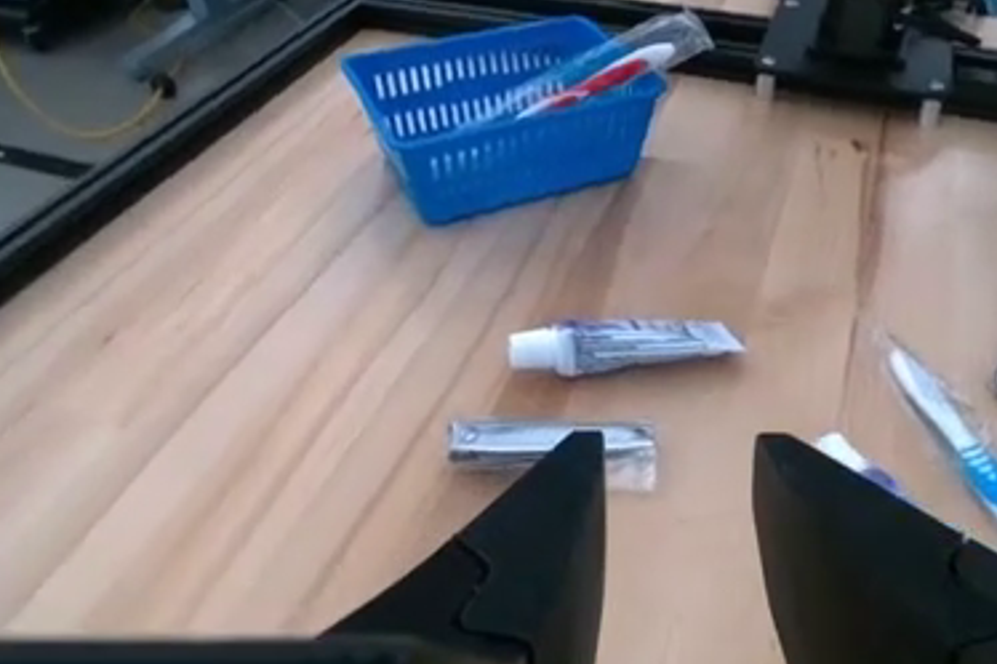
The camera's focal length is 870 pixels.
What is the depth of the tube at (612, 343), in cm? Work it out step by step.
True span ≈ 9.8 cm
Edge pixels: (509, 358), (726, 328)
Apparent span = sqrt((726 - 509)^2 + (358 - 328)^2) = 219 px
Distance from the camera = focal length * true span / apparent span = 870 * 9.8 / 219 = 38.9 cm
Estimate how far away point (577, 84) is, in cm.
45.8
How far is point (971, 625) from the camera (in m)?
0.060
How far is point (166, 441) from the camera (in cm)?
34.5
